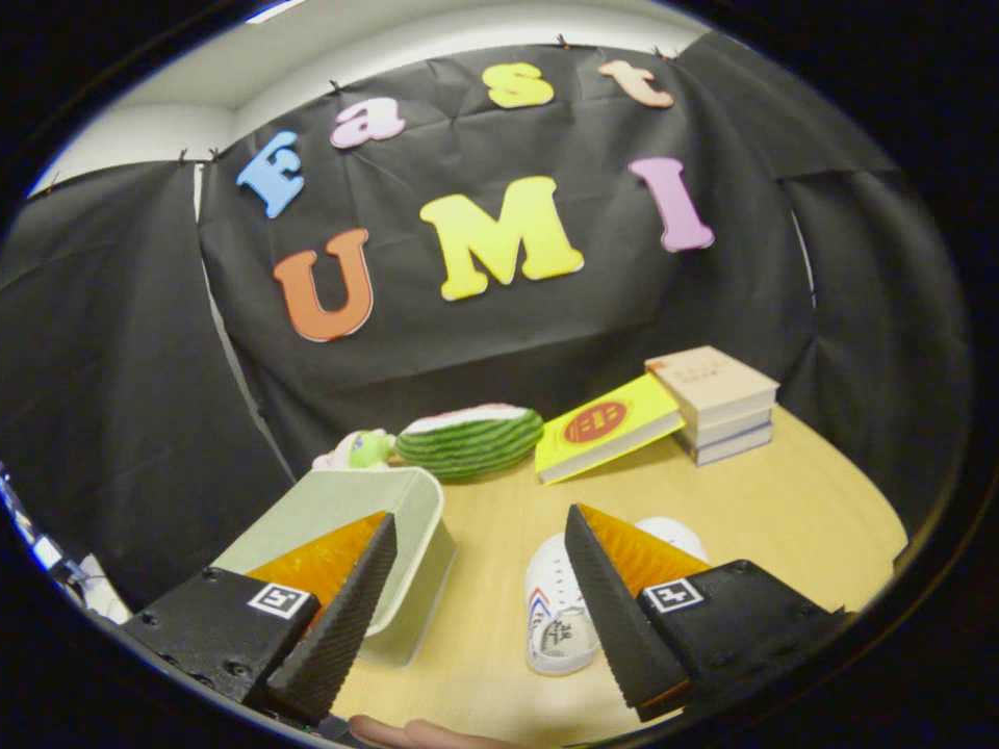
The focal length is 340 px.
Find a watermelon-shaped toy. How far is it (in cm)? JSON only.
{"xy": [470, 439], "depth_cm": 59.6}
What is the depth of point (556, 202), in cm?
71.2
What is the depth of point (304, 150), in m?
0.70
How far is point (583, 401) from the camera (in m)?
0.84
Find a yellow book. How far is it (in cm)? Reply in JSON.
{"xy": [604, 424], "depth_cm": 57.0}
